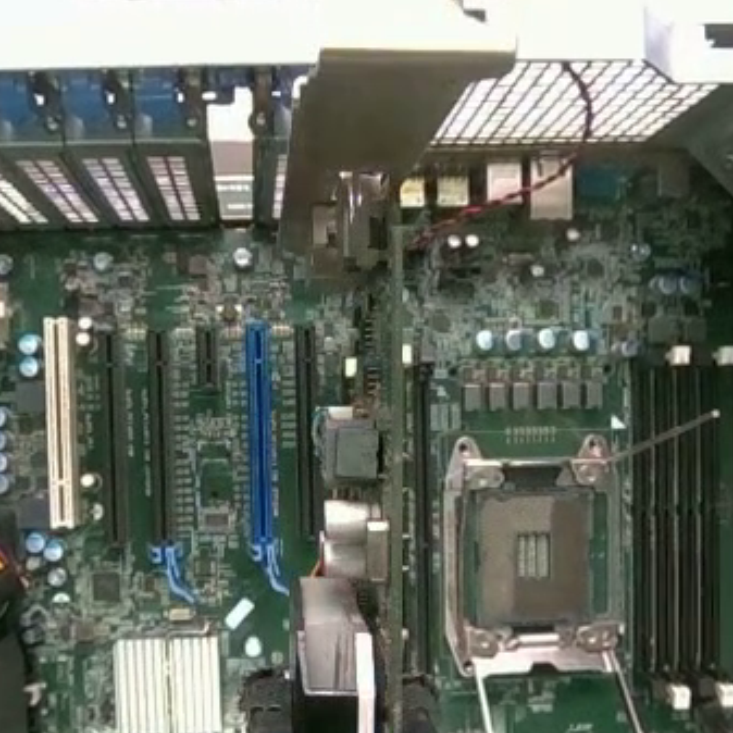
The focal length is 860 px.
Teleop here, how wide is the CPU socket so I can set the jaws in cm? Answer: 7.7
